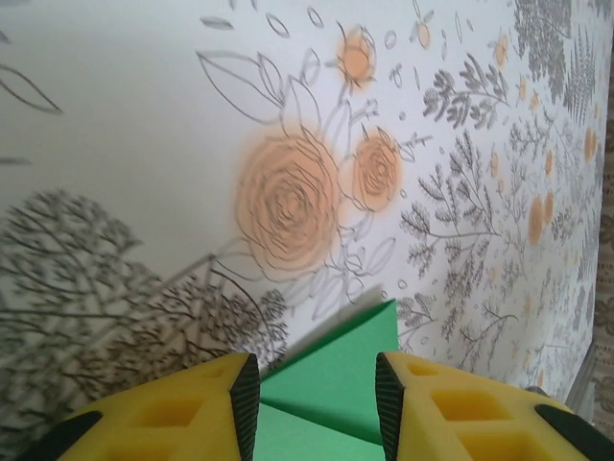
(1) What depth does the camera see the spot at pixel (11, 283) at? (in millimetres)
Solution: 63 millimetres.
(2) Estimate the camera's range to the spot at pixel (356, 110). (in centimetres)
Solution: 12.5 centimetres.
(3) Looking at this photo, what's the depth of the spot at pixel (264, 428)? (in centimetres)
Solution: 10.4 centimetres.
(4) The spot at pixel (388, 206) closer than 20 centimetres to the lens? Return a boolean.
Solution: True
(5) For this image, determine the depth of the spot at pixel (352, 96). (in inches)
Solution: 4.8 inches.
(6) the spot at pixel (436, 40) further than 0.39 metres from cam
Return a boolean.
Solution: False
